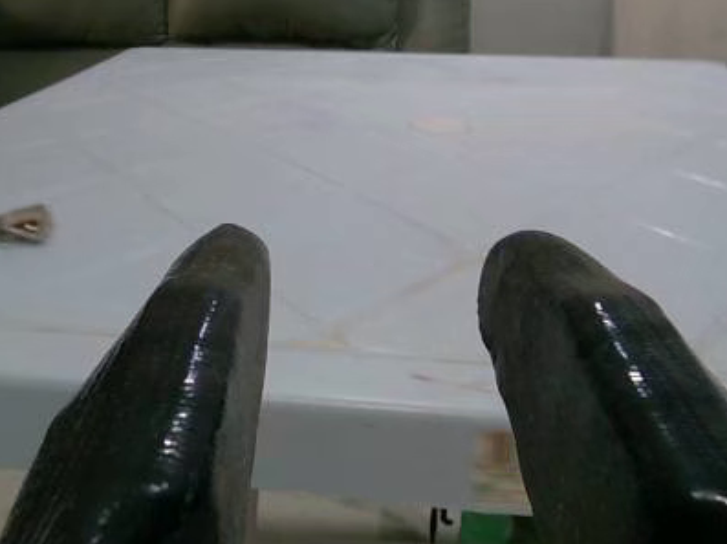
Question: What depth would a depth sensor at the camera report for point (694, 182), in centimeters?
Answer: 48.0 centimeters

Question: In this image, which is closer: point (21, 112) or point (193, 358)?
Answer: Point (193, 358)

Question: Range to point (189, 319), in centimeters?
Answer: 7.0 centimeters

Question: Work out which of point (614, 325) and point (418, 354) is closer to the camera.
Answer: Point (614, 325)

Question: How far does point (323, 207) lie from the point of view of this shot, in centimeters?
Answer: 42.2 centimeters

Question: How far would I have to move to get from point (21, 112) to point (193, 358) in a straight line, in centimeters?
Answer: 64.7 centimeters

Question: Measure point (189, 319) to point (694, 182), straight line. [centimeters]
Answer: 47.2 centimeters

